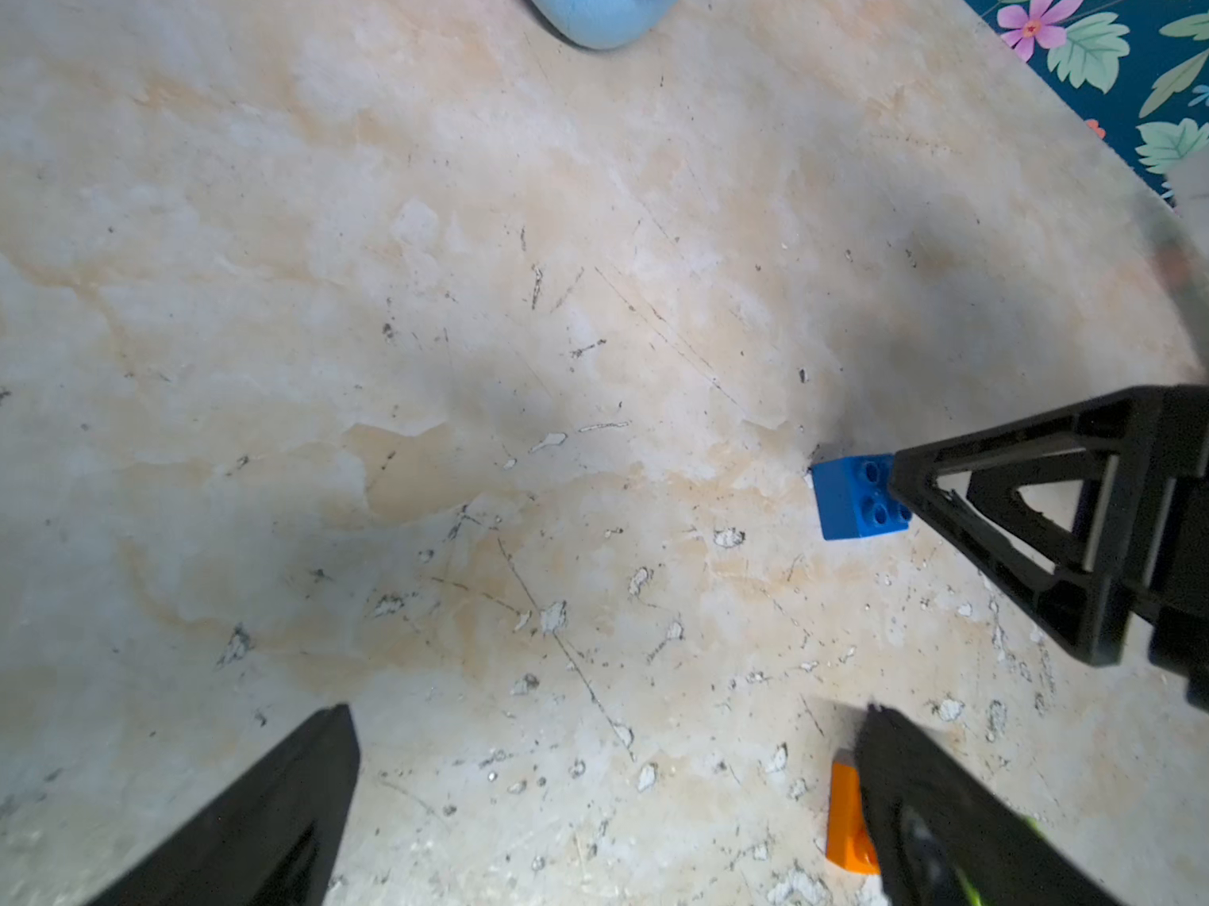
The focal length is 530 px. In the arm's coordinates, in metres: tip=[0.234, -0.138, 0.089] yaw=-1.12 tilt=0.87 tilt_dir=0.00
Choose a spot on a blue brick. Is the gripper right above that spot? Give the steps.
Blue brick: pixel (856, 508)
Where the gripper would land: (496, 681)
Gap right in the image: about 0.138 m
Gap up in the image: about 0.055 m
Image right, in the arm's axes = (cos(yaw), sin(yaw)) = (cos(-1.12), sin(-1.12)) = (0.436, -0.900)
Image up, in the arm's axes = (-sin(yaw), cos(yaw)) = (0.900, 0.436)
Move = gap right * image right + gap up * image up = 0.138 * (0.436, -0.900) + 0.055 * (0.900, 0.436) = (0.110, -0.100) m
New position = tip + move = (0.234, -0.138) + (0.110, -0.100) = (0.344, -0.238) m
Length of the move = sqrt(0.110^2 + (-0.100)^2) = 0.149 m
Lined up (within 0.02 m)? 0.149 >= 0.02, so no
